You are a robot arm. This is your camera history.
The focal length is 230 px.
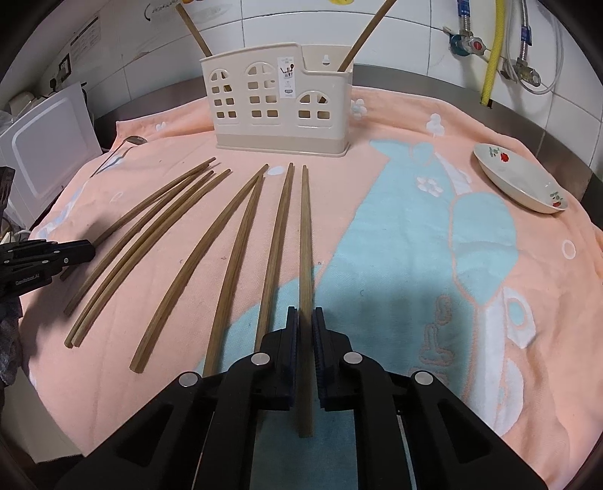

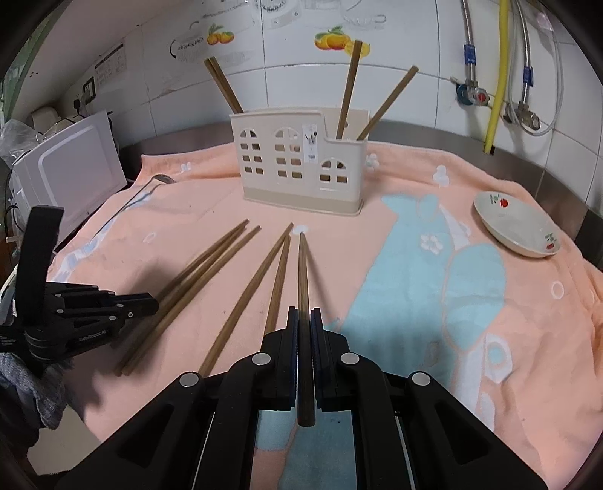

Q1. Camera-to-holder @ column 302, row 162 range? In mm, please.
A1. About 287 millimetres from the camera.

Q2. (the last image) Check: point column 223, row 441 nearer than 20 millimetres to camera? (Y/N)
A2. N

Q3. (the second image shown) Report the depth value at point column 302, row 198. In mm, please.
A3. 324 millimetres, roughly.

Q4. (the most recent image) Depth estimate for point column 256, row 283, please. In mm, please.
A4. The camera is 229 millimetres from point column 256, row 283.

